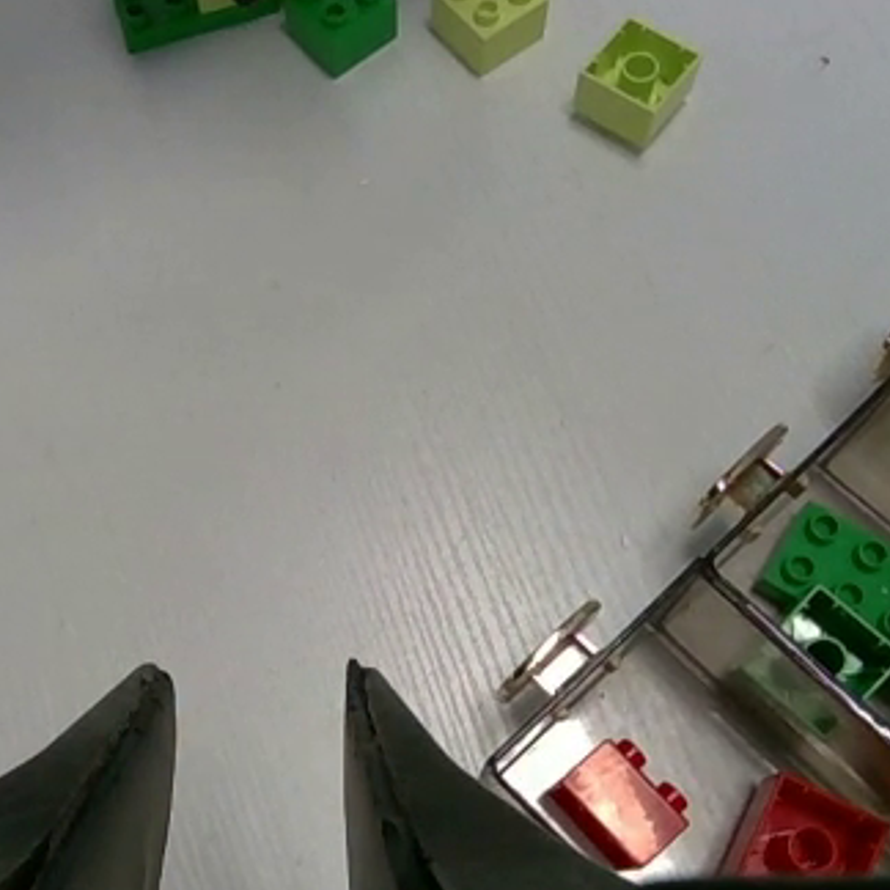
end effector to the small dark green lego at (341, 15) axial	33.2 centimeters
fingertips to the pale yellow-green brick at (487, 9)	34.5 centimeters
the small dark green lego at (341, 15) side relative to gripper (left/right)	right
